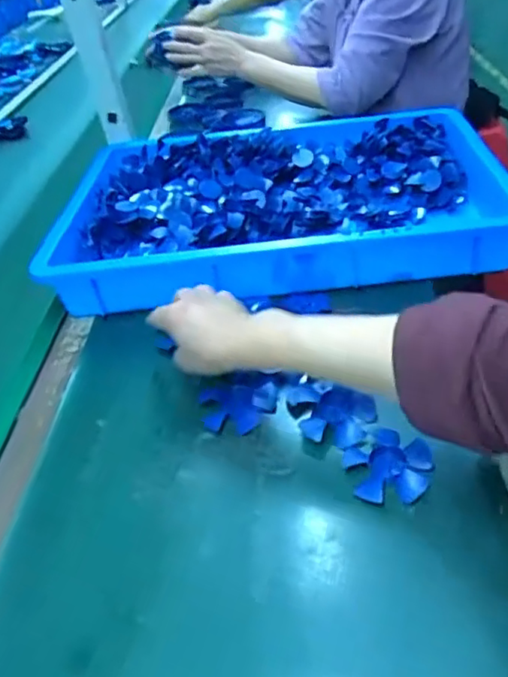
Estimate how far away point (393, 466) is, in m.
0.480
